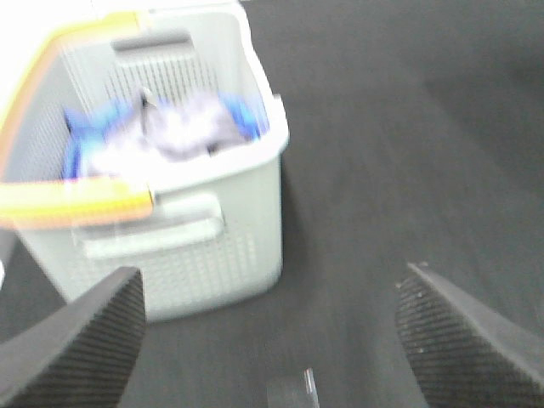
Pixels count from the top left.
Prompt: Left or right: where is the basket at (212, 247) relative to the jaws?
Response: left

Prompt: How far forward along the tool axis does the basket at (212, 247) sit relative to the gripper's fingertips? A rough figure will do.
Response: about 9 inches

